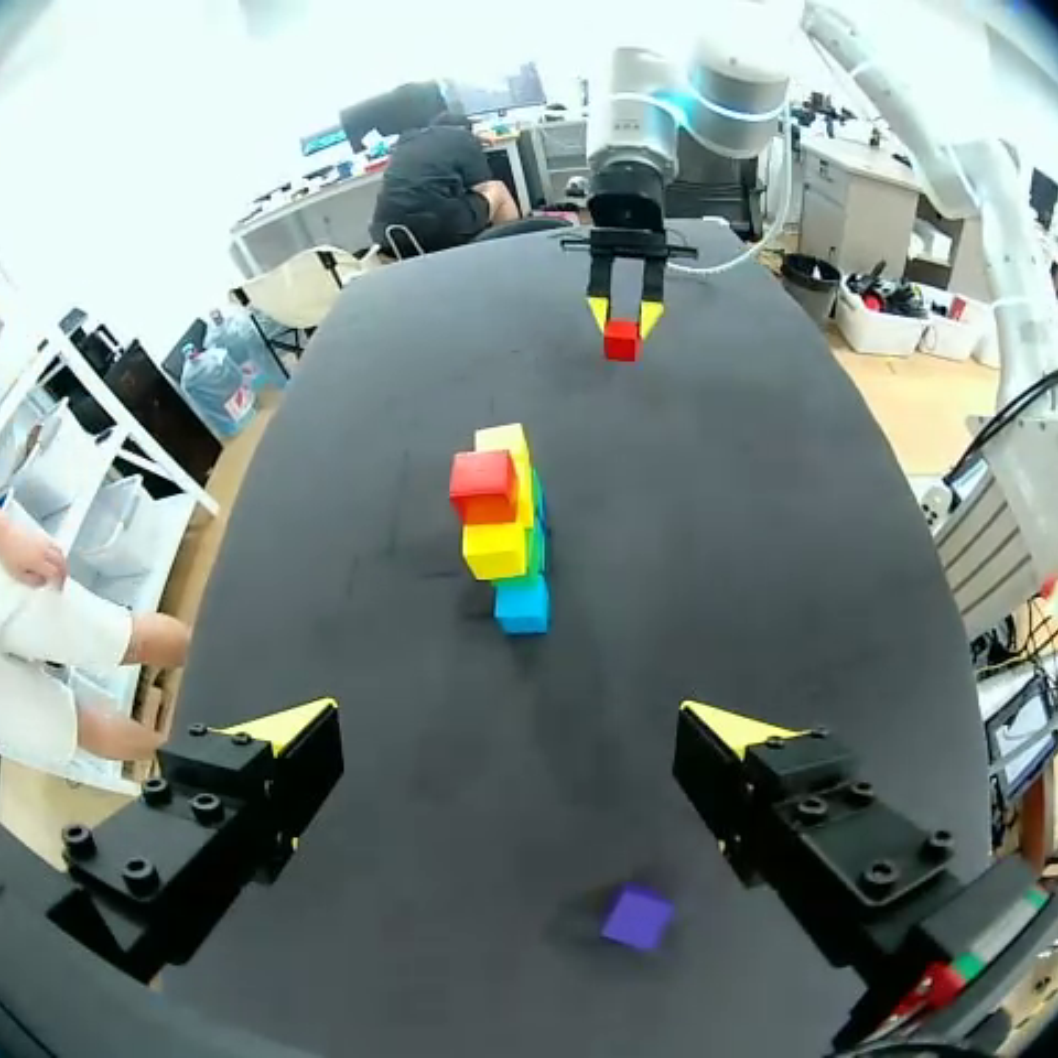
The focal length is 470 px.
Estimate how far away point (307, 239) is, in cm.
267.8
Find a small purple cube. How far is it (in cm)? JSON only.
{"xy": [640, 915], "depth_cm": 17.8}
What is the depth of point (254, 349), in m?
1.814
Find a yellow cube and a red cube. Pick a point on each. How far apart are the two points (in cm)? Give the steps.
Yellow cube: at (497, 549), depth ≈ 25.0 cm
Red cube: at (481, 474), depth ≈ 24.1 cm
Gap across the image ≈ 4.0 cm
Depth gap = 25.0 - 24.1 = 0.9 cm
Distance = √(gap across the image² + depth gap²) = √(4.0² + 0.9²) = 4.1 cm
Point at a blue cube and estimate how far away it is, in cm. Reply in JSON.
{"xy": [521, 600], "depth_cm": 29.3}
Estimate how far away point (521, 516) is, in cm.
26.5
